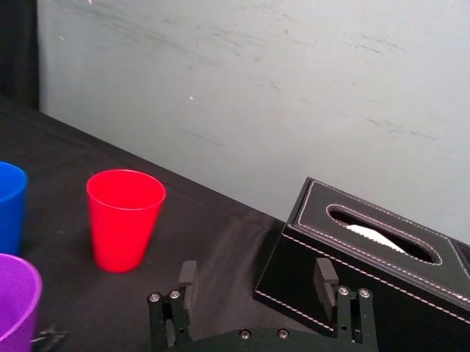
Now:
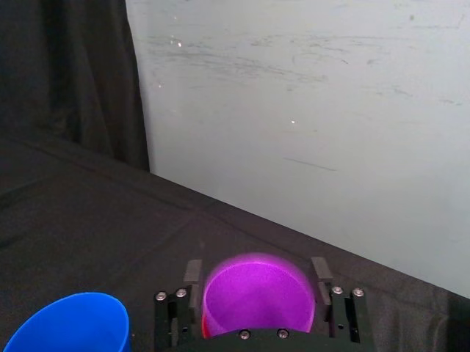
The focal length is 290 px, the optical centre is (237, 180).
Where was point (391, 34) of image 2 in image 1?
[272, 40]
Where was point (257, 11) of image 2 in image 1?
out of view
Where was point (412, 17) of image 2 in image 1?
[286, 31]
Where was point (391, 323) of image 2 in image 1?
[232, 231]
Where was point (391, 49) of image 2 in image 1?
[271, 52]
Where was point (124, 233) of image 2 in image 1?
[11, 155]
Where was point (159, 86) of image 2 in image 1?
[61, 37]
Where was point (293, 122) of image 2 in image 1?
[191, 97]
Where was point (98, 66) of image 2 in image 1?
out of view
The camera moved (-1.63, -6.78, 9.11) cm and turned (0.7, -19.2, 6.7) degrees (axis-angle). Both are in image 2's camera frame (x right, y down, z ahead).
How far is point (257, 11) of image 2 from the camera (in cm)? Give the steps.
Match in image 1: out of view, so can't triangulate
Estimated depth ~ 57.5 cm
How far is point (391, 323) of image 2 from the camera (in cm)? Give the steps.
Match in image 1: (232, 231)
Lens distortion: small
With the camera's turn undone = (232, 231) rotated by (-0.7, 19.2, -6.7) degrees = (339, 232)
Disparity in y = 232 - 323 = -91 px
Pixels from centre = 232 - 180 = 52 px
Depth = (focal length * move down - pixels from centre * move ahead) / disparity = (290 * (-6.78) - 52 * 9.11) / (-91) = (-1966.2 - 473.72) / (-91) = -2439.92 / (-91) = 26.8 cm
